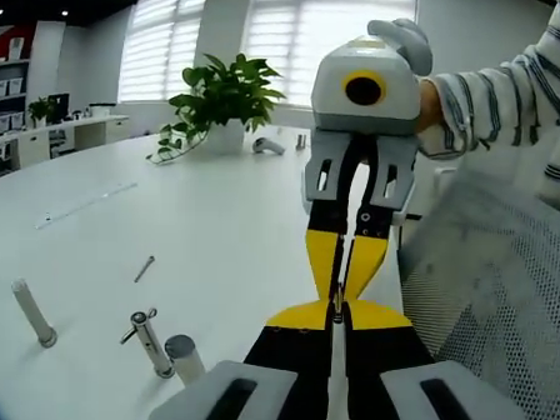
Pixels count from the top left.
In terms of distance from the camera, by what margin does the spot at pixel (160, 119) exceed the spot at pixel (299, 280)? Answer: roughly 2773 mm
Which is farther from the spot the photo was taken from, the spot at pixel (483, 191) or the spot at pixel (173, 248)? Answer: the spot at pixel (173, 248)
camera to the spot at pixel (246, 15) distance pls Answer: roughly 2245 mm
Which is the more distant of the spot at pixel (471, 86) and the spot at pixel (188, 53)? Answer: the spot at pixel (188, 53)
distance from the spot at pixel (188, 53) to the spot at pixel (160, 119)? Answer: roughly 909 mm
